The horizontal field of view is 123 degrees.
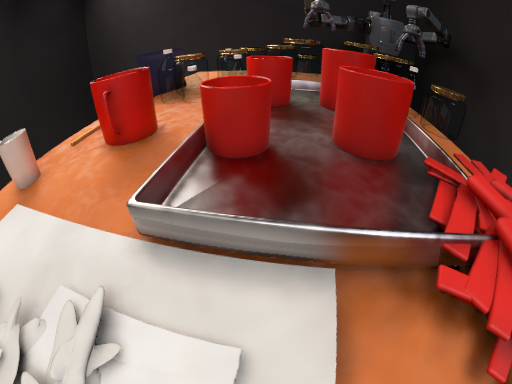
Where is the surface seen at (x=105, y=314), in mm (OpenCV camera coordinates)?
(-147, 119, 179)

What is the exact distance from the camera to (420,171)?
0.396 m

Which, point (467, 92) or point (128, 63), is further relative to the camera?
point (128, 63)

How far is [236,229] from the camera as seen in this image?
0.242 m

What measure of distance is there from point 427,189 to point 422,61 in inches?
85.12

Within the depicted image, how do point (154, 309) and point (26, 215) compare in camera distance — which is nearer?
point (154, 309)

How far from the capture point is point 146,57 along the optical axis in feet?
2.892

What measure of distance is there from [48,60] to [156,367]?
10.315ft

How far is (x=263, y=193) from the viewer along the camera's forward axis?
342 mm

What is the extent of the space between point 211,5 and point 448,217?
8.384 ft

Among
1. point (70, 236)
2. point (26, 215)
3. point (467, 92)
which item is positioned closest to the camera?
point (70, 236)

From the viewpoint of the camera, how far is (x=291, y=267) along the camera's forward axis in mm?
242

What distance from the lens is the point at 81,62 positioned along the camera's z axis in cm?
215.6

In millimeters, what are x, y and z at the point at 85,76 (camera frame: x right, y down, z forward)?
(-2222, -1505, 2298)

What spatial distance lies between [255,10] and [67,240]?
2.399 metres

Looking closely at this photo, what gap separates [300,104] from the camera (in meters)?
0.731

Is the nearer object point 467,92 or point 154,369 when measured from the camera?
point 154,369

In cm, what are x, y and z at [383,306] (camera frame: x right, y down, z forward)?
(13.8, 12.3, 21.2)

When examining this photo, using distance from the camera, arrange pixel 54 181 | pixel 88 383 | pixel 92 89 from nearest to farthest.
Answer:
pixel 88 383 < pixel 54 181 < pixel 92 89

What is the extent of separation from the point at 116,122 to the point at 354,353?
2.113 feet

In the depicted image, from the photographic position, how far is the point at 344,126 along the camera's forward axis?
427 millimetres

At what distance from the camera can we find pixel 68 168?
18.48 inches

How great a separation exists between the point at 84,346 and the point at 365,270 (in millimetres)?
302
